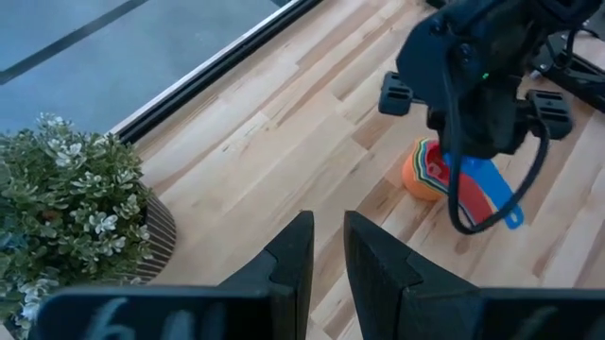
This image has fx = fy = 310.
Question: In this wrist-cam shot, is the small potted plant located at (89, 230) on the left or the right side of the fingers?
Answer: left

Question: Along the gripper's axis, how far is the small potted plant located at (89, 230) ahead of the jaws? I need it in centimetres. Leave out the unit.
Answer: 11.2

